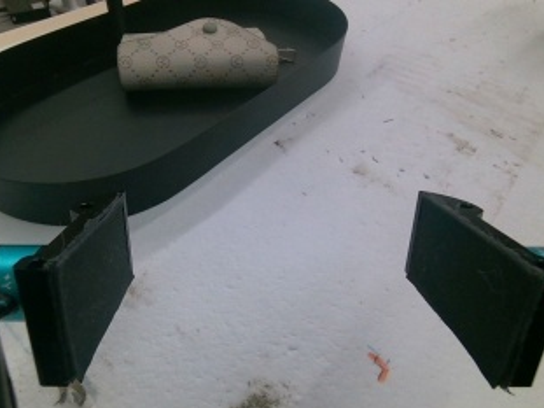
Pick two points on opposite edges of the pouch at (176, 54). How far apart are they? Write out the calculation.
True size ≈ 10.7 cm
Edge pixels: (117, 56), (276, 51)
Size in the image = √((276 − 117)² + (56 − 51)²) = 159 px
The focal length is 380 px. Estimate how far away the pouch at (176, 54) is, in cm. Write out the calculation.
Distance = focal length × true size / size in the image = 380 × 10.7 / 159 = 25.6 cm
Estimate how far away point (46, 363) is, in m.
0.072
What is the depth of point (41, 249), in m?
0.076
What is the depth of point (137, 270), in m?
0.173
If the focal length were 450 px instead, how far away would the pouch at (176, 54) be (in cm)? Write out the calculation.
Distance = focal length × true size / size in the image = 450 × 10.7 / 159 = 30.3 cm
